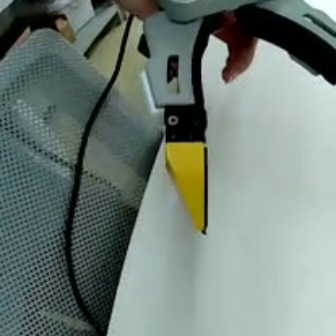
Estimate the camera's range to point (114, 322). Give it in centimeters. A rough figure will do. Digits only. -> 23
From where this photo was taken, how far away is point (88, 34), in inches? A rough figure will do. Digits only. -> 74
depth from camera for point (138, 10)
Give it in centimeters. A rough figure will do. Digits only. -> 22
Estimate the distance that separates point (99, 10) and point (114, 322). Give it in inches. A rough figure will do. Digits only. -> 82
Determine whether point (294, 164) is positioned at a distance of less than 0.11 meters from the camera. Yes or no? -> No
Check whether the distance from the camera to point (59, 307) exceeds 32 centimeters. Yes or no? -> No
